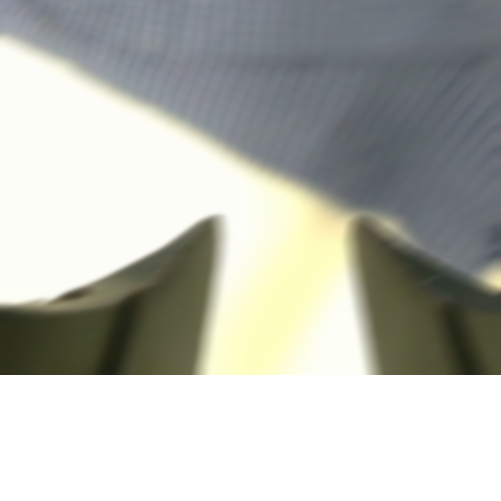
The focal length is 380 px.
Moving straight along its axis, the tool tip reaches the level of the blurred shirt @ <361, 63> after 12.5 cm.
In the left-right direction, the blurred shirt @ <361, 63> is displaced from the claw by 4.7 cm right.
